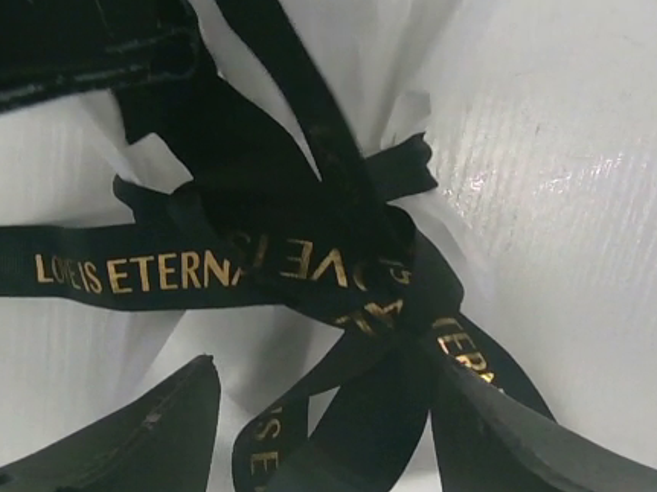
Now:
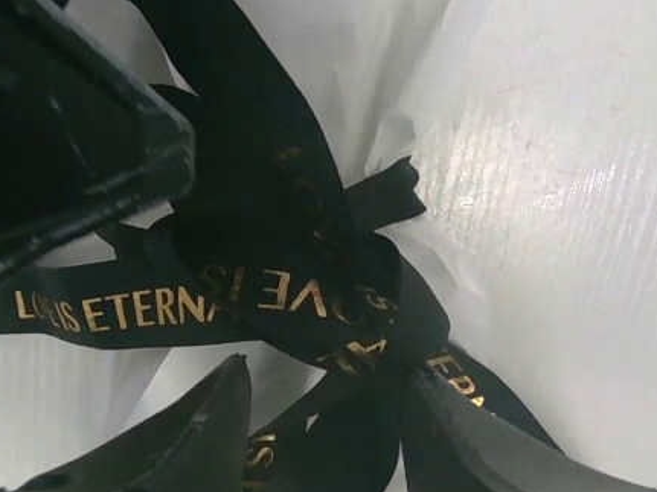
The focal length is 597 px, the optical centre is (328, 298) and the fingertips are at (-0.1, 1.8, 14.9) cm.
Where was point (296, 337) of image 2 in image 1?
[317, 303]
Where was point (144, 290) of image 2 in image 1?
[169, 253]
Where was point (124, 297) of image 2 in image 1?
[149, 260]
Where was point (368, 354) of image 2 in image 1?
[385, 315]
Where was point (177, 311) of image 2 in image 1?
[202, 275]
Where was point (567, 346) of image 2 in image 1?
[568, 328]
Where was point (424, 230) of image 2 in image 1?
[436, 206]
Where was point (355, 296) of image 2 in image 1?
[377, 267]
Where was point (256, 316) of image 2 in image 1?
[279, 282]
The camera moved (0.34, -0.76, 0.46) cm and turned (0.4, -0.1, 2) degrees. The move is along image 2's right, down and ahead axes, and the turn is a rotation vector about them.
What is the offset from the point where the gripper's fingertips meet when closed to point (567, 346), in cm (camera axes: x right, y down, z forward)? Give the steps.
In image 1: (568, 328)
Lens distortion: small
Corrected for the turn = (568, 328) rotated by (-0.4, 0.1, -2) degrees = (570, 324)
Shift in y = 324 - 346 = -22 px
Pixels from centre = 324 - 298 = 26 px
Depth = (focal length · move down - pixels from centre · move ahead) / shift = (597 · (-0.76) - 26 · 0.46) / (-22) = (-453.72 - 11.96) / (-22) = -465.68 / (-22) = 21.2 cm
Right of the camera = (x - centre x) · depth / focal length = (567 - 328) · 21.2 / 597 = 8.5 cm
Down from the camera = (y - centre y) · depth / focal length = (346 - 298) · 21.2 / 597 = 1.7 cm
From the fingertips = (right, down, depth) - fingertips = (8.5, 1.7, 21.2) - (-0.1, 1.8, 14.9) = (8.6, -0.1, 6.3) cm
If I closed now, would that point be between the fingertips? no
